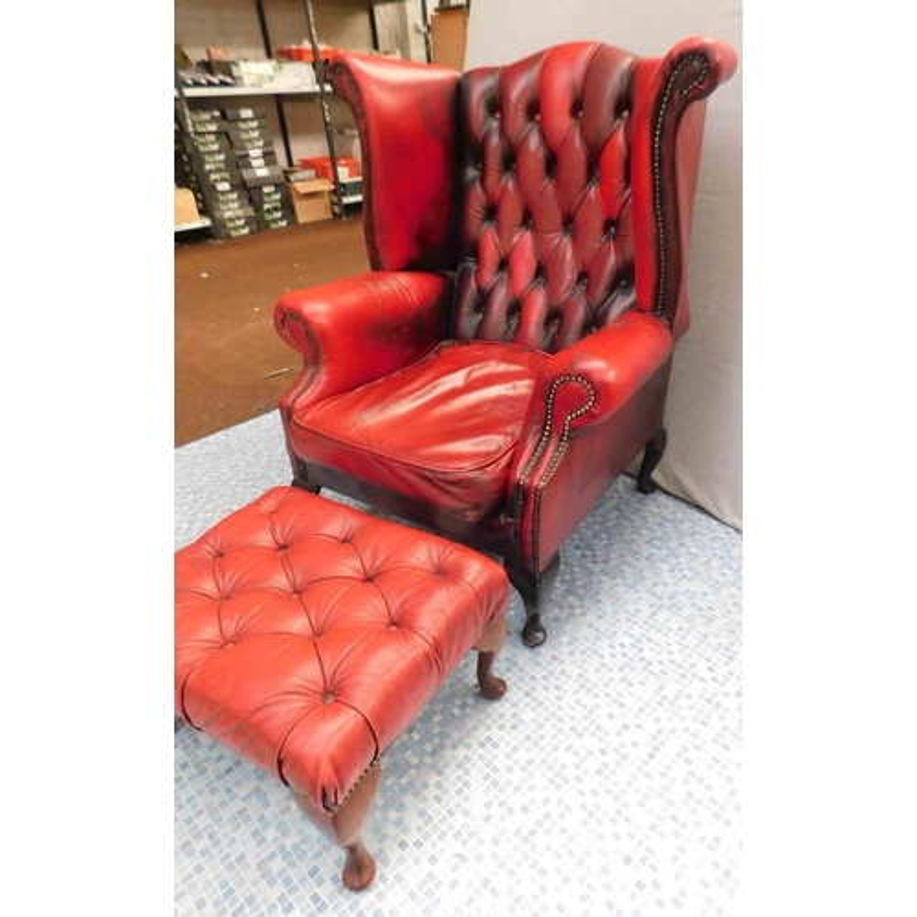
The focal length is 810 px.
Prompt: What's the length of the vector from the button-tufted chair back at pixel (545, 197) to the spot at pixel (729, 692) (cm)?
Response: Around 96.9 centimetres.

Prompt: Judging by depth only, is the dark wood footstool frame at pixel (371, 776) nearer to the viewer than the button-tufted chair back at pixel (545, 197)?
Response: Yep.

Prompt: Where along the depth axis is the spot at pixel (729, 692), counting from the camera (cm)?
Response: Around 131.6 centimetres.

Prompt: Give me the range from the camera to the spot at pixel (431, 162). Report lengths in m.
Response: Around 1.620 metres.

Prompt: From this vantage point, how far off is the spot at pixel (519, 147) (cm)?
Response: Around 159.5 centimetres.

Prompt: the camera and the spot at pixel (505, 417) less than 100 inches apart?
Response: Yep.

